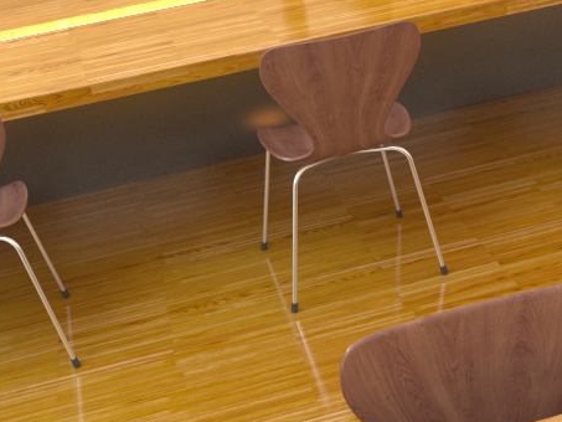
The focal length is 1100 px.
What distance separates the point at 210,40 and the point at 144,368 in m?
0.87

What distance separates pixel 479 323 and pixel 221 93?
2.25 meters

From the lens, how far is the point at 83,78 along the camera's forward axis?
2.78 m

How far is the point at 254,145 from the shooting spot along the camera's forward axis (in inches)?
146

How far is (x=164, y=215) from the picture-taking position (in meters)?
3.42

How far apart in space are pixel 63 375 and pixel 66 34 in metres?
1.00

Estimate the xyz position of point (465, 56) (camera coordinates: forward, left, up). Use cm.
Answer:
(375, -63, 52)

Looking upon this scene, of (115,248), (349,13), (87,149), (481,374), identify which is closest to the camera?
(481,374)

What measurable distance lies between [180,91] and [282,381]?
52.1 inches

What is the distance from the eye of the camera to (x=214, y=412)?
2483 millimetres

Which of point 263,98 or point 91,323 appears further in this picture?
point 263,98

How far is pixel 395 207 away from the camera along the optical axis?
3.24m

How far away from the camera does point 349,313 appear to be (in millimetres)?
2772

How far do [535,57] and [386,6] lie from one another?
1039 millimetres

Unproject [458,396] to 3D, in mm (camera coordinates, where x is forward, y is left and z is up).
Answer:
(1497, -244, -255)

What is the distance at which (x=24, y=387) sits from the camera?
268 centimetres

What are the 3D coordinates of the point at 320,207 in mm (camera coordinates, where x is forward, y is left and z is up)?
(3312, -120, 9)

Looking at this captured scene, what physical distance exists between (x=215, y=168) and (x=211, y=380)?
121 centimetres

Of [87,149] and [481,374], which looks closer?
[481,374]

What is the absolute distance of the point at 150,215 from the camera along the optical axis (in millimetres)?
3427

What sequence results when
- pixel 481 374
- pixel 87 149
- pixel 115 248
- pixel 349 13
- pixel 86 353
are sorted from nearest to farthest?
pixel 481 374 < pixel 86 353 < pixel 349 13 < pixel 115 248 < pixel 87 149

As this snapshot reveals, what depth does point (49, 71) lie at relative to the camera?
2.87 metres

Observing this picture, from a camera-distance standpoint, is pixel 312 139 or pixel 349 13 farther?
pixel 349 13
